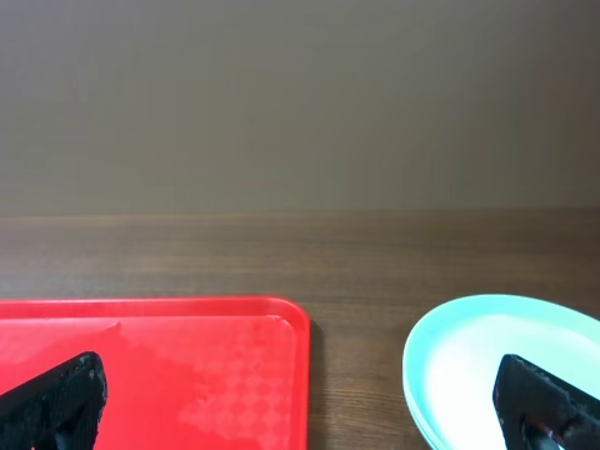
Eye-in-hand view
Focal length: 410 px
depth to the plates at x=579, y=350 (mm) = 320
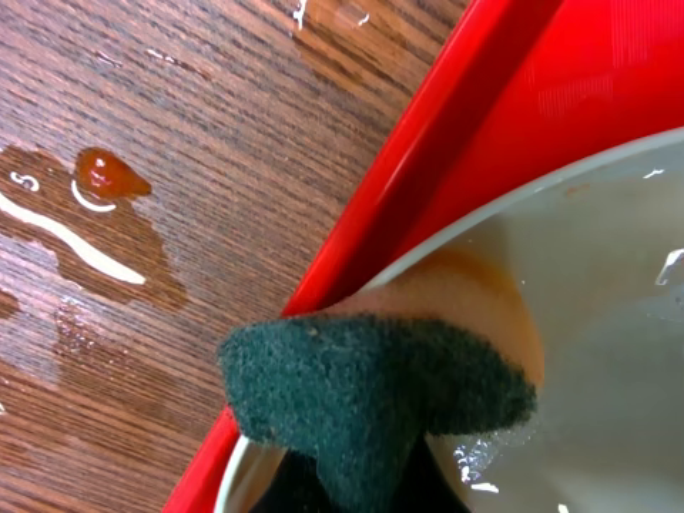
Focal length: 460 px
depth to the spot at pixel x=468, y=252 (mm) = 83
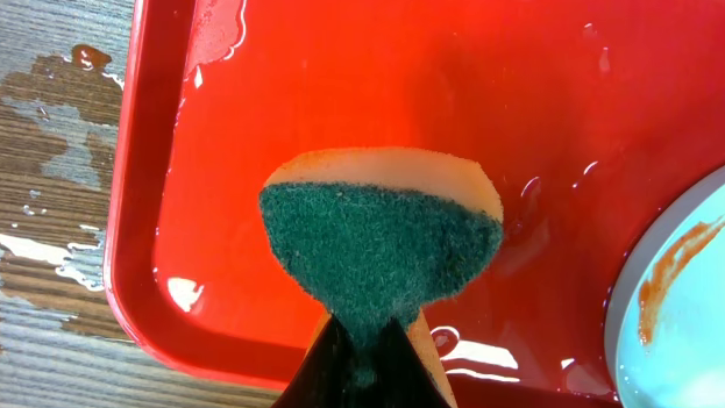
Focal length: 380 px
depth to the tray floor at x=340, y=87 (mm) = 149
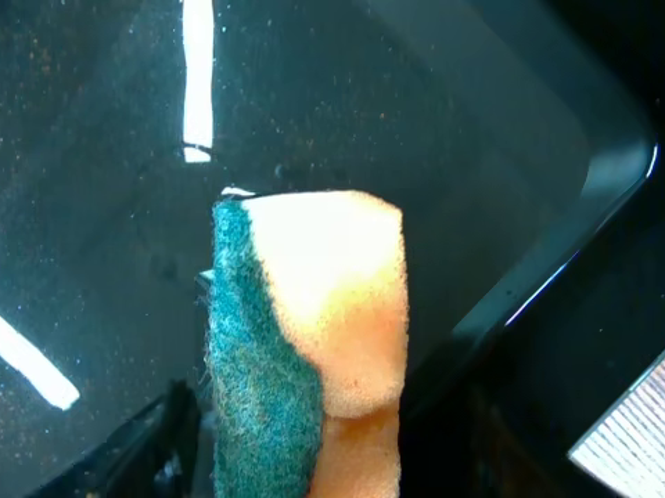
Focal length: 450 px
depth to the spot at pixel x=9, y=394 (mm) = 127
